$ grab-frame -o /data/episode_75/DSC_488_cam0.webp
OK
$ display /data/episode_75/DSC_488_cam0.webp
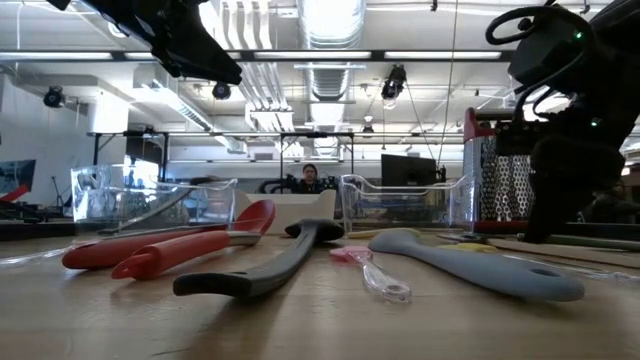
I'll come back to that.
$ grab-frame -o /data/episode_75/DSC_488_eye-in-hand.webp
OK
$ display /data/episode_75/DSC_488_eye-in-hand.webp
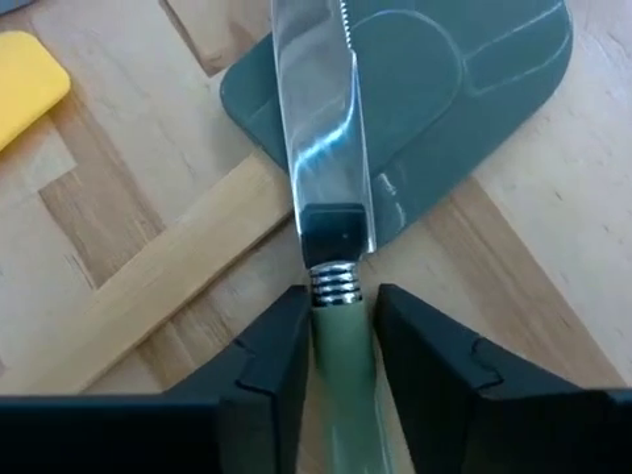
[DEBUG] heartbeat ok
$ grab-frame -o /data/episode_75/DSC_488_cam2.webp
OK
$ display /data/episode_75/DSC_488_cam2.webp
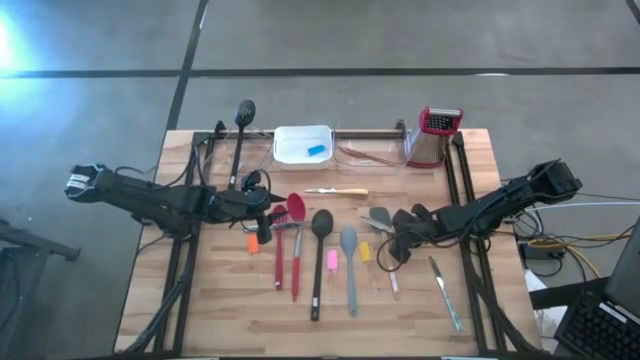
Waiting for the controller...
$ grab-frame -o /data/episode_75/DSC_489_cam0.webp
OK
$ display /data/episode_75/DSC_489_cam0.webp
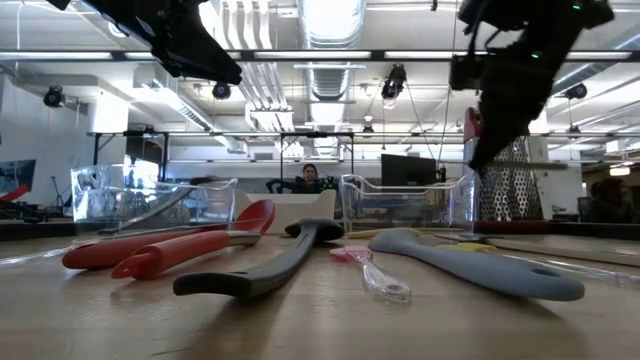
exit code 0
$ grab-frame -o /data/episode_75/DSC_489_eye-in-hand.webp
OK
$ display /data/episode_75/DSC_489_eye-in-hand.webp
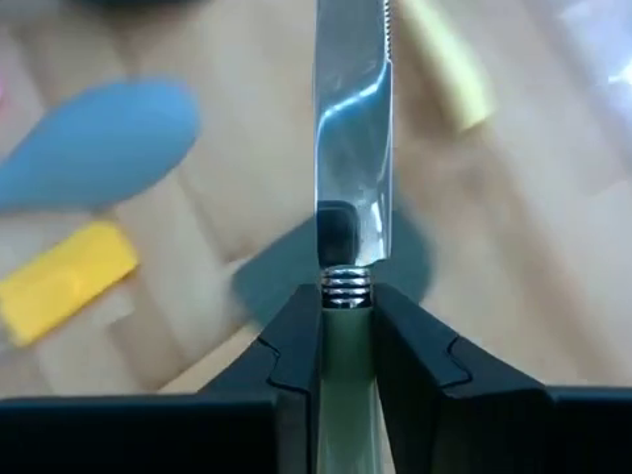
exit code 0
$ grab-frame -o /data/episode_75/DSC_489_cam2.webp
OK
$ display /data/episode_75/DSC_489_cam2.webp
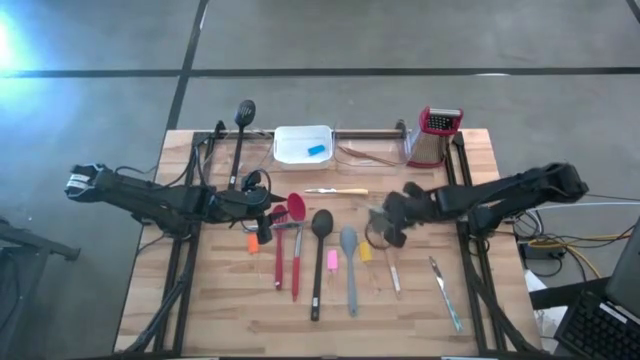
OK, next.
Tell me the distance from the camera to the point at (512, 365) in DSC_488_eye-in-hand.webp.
6.6 cm

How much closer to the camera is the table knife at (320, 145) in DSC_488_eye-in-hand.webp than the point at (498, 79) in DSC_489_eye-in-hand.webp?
13.1 cm

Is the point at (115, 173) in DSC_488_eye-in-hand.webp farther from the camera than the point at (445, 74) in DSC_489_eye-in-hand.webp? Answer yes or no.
no

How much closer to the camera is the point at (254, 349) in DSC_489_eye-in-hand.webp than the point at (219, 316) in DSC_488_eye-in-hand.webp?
2.2 cm

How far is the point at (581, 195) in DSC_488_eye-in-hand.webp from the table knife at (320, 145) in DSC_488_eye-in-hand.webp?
5.9 cm

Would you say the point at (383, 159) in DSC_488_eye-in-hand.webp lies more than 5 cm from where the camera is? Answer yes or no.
yes

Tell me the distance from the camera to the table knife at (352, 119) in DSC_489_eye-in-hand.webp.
10.2 cm

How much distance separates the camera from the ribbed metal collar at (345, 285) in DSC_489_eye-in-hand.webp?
10.0 cm

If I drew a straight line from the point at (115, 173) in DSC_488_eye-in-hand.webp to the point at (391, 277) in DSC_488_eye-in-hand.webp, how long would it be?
6.5 cm

